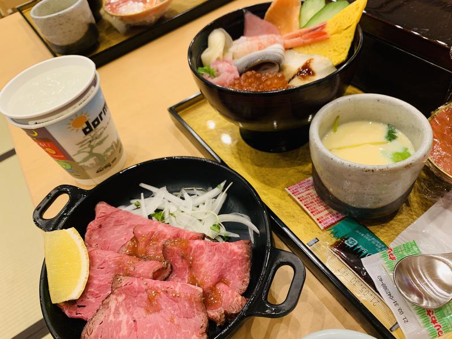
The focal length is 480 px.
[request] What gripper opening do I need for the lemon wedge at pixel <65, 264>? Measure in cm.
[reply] 2.8 centimeters
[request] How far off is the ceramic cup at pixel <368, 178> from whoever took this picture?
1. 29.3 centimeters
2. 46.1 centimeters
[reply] 1. 29.3 centimeters
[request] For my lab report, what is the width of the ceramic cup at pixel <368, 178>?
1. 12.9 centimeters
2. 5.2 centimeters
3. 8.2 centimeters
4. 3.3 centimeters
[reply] 3. 8.2 centimeters
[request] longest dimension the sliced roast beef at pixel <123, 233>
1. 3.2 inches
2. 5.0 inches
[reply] 1. 3.2 inches
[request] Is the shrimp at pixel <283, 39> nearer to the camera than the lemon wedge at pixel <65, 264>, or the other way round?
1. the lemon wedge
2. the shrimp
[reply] 1. the lemon wedge
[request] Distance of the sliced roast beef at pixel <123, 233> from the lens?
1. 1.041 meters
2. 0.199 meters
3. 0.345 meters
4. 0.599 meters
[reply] 3. 0.345 meters
